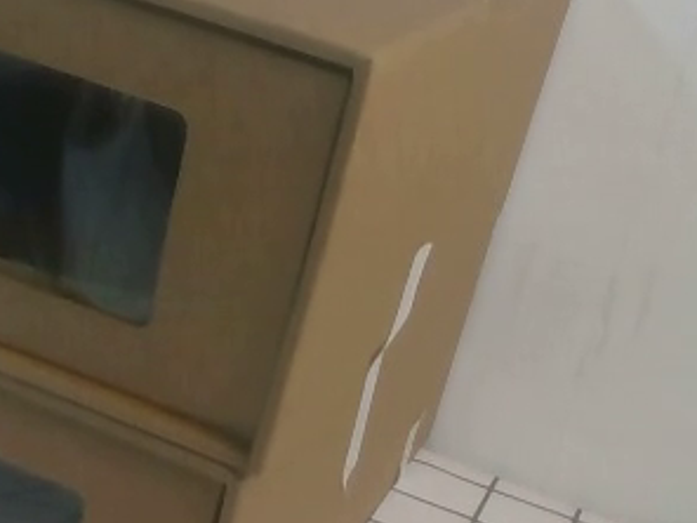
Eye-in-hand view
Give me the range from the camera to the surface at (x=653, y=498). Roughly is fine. 78 cm
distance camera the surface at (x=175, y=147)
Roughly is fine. 43 cm
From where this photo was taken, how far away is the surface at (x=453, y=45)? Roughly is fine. 50 cm
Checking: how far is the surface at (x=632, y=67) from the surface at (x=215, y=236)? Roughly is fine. 34 cm
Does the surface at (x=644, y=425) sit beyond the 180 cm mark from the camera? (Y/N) N
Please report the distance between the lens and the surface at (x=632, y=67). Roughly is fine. 71 cm
